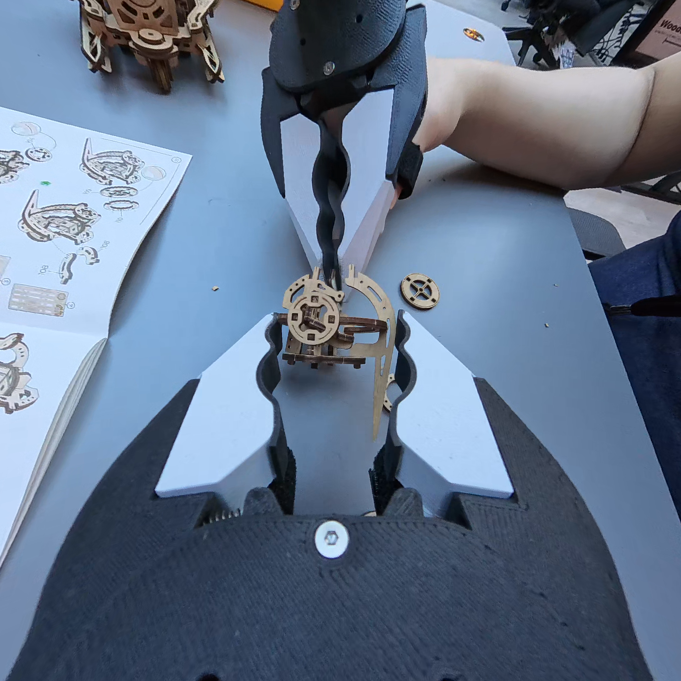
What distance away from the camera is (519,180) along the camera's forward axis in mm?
298

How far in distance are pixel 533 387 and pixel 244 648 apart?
0.706 ft

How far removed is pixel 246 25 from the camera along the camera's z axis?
0.301m

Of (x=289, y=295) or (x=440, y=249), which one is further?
(x=440, y=249)

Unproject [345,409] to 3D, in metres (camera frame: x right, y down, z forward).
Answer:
(0.003, 0.039, 0.162)

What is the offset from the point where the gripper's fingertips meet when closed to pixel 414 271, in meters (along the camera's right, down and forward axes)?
(0.056, -0.037, 0.062)

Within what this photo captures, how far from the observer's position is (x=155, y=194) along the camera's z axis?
0.188 m

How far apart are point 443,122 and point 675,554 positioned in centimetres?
30.0

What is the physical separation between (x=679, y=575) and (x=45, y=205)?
16.57 inches

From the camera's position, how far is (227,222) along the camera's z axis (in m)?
0.195

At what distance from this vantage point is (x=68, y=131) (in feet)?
0.643

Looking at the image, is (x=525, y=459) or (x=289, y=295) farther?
(x=289, y=295)

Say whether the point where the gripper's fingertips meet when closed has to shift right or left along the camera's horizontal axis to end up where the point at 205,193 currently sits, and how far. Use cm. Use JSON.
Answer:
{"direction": "left", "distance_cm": 9.5}

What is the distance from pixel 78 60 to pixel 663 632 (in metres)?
0.537

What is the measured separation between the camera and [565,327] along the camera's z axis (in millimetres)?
226

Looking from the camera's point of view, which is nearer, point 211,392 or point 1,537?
point 211,392

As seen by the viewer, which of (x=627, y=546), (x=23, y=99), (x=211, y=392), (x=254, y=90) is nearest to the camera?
(x=211, y=392)

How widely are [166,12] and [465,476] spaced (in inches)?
13.28

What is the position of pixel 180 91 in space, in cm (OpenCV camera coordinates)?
(-13.3, -20.7, 23.7)

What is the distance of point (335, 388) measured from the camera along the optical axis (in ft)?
0.544

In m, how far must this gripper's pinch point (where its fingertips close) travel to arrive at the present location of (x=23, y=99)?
0.273

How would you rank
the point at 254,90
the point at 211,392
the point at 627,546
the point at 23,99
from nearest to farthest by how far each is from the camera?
the point at 211,392, the point at 627,546, the point at 23,99, the point at 254,90

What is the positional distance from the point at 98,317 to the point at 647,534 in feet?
1.100

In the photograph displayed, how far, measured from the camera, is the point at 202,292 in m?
0.171

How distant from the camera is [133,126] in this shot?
21.1cm

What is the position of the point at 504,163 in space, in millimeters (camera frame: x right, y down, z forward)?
(157, -169, 272)

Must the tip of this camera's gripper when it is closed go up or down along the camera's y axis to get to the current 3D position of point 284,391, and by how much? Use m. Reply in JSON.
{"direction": "down", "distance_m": 0.042}
